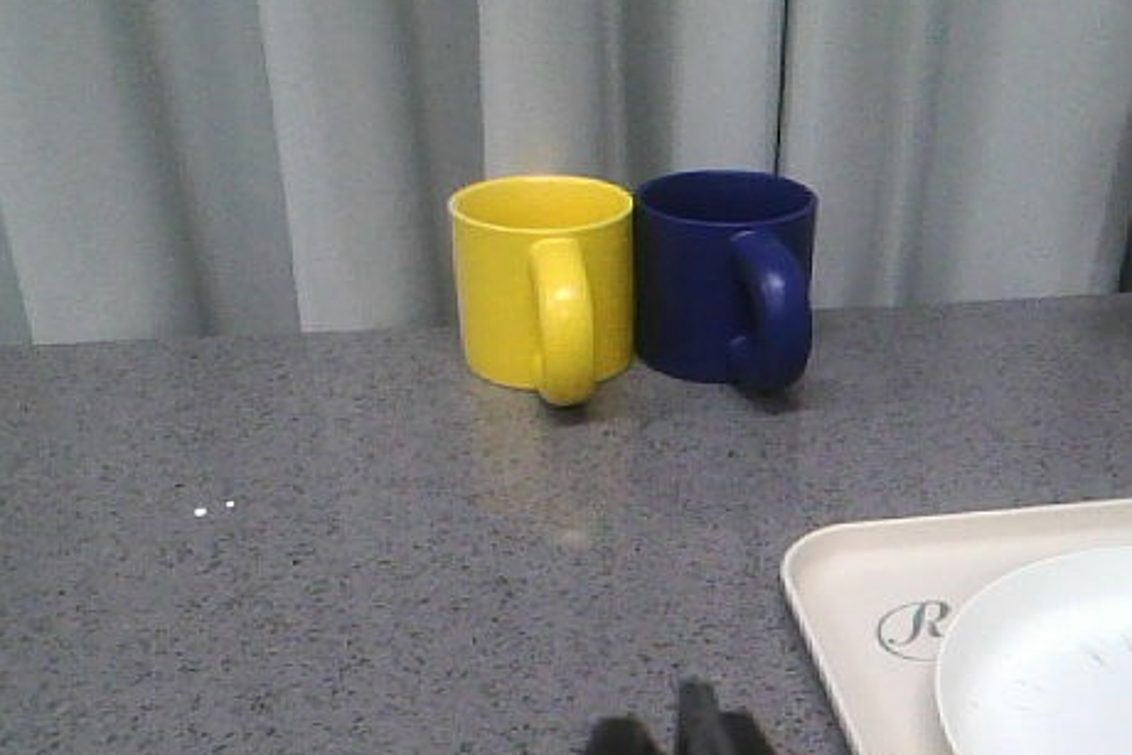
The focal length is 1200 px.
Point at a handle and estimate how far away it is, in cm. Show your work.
Position in the image: (769, 360)
Edges: (770, 234), (770, 389)
Apparent size = 389 − 234 = 155 px
True size ≈ 7.0 cm
Depth = focal length × true size ÷ apparent size = 1200 × 7.0 ÷ 155 = 54.2 cm
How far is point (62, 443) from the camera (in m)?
0.537
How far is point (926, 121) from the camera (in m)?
0.648
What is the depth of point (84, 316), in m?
0.630
